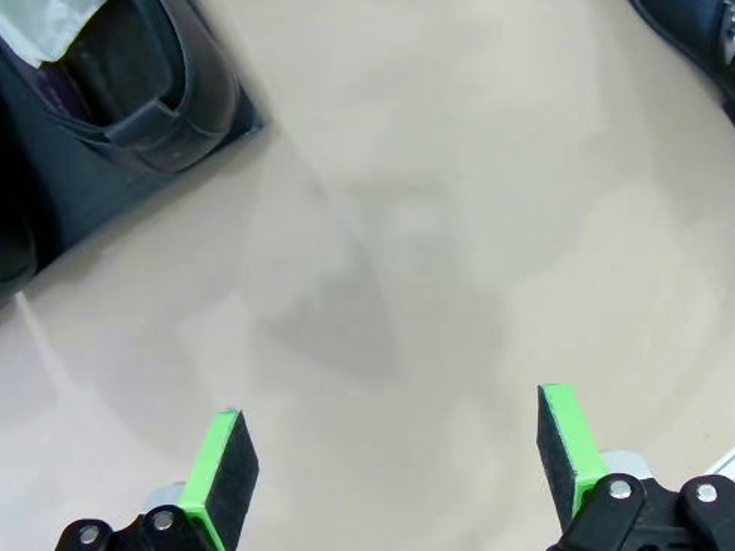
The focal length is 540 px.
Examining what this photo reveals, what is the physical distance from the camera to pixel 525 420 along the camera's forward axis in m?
0.342

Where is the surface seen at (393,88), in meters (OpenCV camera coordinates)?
(0.016, -0.118, 0.329)

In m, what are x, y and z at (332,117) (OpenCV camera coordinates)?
(-0.022, -0.099, 0.330)

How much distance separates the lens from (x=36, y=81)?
200mm

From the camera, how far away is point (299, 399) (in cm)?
34.2

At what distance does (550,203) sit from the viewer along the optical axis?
33.3 cm

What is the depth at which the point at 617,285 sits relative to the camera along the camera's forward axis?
33.6 centimetres

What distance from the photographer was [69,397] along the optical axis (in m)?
0.344

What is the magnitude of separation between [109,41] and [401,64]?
0.181 metres

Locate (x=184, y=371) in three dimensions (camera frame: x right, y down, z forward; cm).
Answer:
(-12.1, 6.3, 34.1)

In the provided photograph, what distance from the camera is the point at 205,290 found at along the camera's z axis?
13.30 inches

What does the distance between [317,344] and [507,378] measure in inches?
4.89

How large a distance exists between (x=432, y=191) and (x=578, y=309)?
4.86 inches

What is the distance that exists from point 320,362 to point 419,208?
115mm

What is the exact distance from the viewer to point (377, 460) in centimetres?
34.4

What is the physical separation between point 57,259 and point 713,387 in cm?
44.5

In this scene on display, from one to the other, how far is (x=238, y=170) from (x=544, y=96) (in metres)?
0.204

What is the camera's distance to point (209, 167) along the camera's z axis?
333 millimetres
